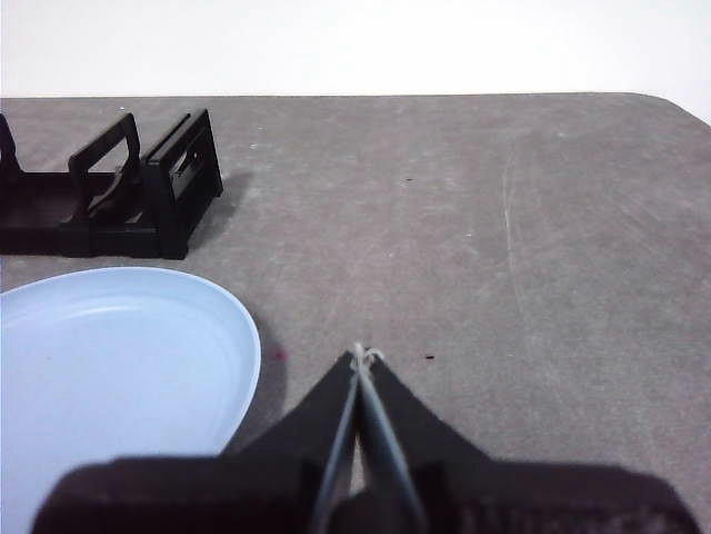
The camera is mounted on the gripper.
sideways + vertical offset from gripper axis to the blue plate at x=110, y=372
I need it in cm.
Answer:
Go 14.3 centimetres to the left and 8.7 centimetres down.
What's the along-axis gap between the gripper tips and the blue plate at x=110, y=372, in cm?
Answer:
It's 12.8 centimetres.
